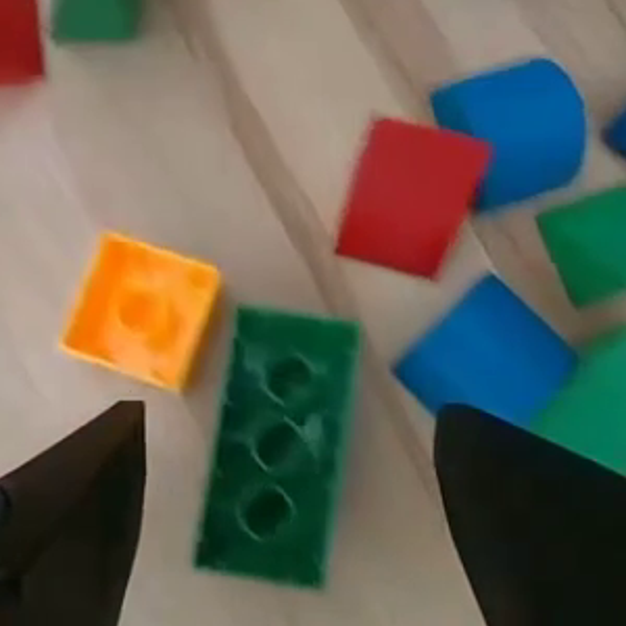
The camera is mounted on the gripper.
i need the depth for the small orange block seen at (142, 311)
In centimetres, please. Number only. 17.4
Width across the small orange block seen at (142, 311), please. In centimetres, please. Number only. 3.5
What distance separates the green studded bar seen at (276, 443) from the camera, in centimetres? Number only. 16.0
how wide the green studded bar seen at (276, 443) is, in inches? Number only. 1.2
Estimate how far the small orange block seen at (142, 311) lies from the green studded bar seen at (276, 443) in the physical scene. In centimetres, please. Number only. 4.8
